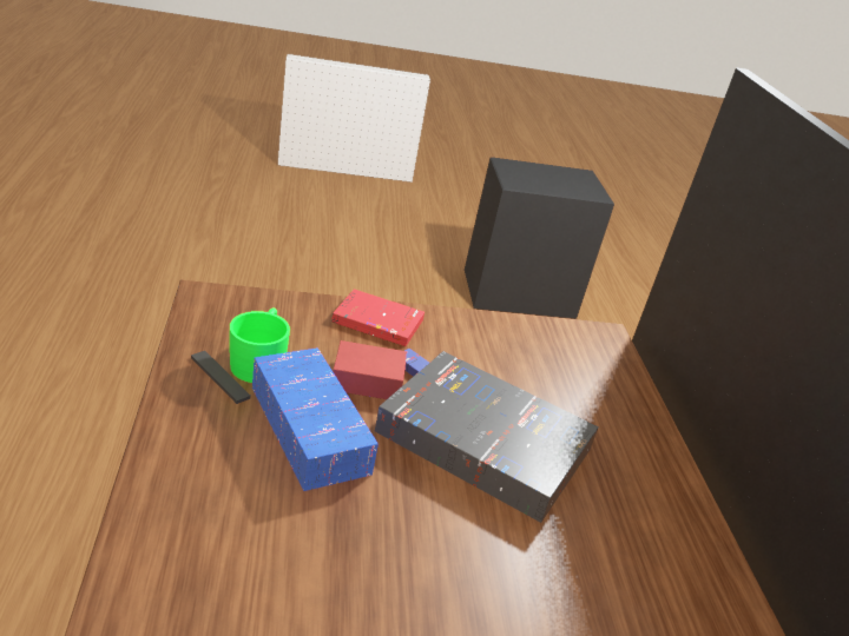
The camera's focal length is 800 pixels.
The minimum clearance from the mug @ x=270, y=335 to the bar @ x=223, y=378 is 1 centimeter.
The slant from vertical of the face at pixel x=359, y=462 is 0 deg.
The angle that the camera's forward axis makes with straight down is 58 deg.
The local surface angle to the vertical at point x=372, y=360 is 90 deg.
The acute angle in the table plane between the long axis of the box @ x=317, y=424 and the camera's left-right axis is 63 deg.
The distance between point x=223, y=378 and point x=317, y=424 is 20 centimeters.
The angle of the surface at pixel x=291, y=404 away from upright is 90 deg.
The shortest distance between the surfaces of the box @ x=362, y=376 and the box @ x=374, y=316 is 7 centimeters.
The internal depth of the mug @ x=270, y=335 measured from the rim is 6 centimeters.
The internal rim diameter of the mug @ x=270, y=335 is 8 centimeters.
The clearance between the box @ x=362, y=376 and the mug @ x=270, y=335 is 7 centimeters.
